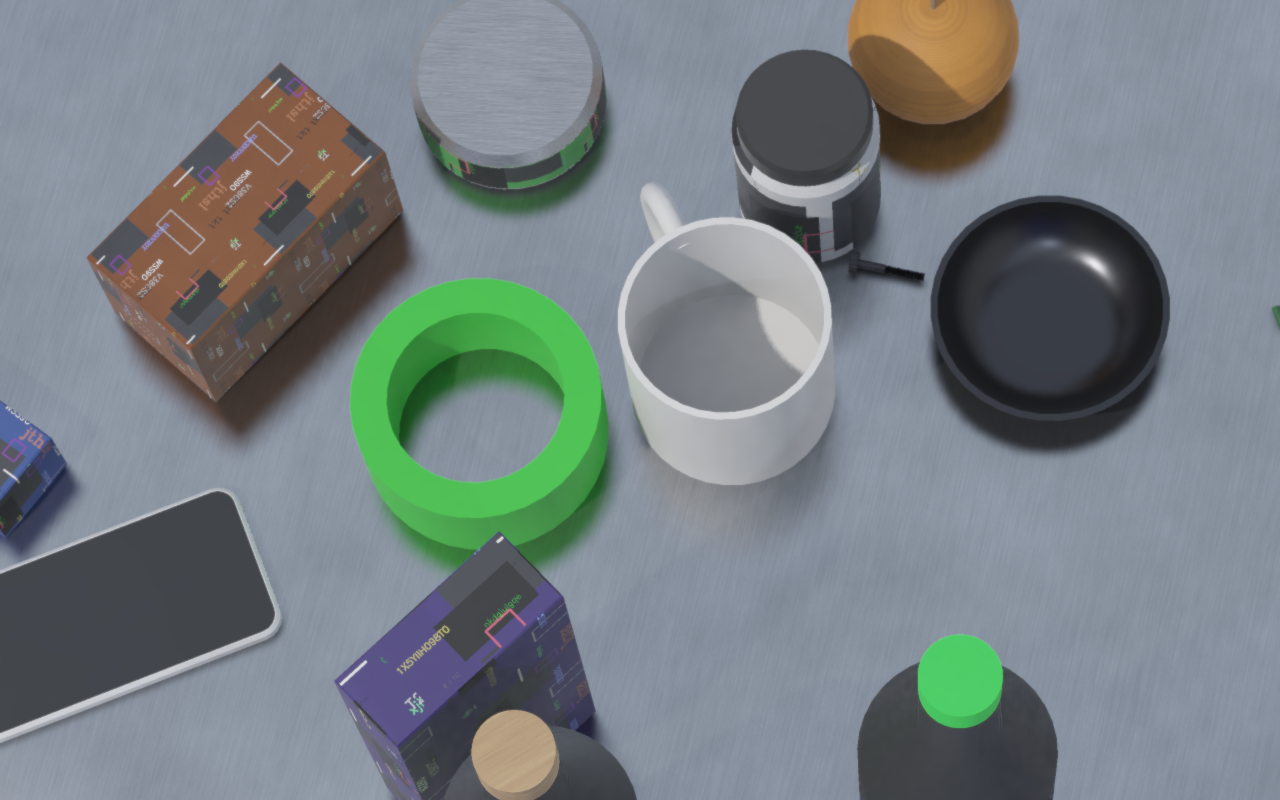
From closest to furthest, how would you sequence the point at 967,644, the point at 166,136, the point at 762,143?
the point at 967,644, the point at 762,143, the point at 166,136

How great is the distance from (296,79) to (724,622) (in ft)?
0.974

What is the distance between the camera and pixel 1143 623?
1.875 meters

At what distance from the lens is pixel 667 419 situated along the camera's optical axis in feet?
6.045

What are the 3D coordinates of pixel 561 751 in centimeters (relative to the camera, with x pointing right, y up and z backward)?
(-2.9, -13.1, -164.2)

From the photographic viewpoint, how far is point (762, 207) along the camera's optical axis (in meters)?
1.882

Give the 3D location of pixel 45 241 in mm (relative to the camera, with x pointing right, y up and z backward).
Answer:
(-264, 70, -1960)

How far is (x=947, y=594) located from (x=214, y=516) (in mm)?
318

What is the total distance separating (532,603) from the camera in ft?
5.591

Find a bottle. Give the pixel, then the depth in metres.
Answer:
[957, 731], 1.582 metres

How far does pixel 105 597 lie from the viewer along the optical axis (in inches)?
74.72

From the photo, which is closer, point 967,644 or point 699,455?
point 967,644

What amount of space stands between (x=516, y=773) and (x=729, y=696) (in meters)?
0.325

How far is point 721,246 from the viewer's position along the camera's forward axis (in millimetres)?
1870

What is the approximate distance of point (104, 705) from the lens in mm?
1891

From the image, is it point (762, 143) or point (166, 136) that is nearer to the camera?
point (762, 143)

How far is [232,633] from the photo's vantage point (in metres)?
1.889

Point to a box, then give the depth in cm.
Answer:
[247, 231], 187.7 cm

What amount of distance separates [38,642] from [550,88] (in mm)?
327
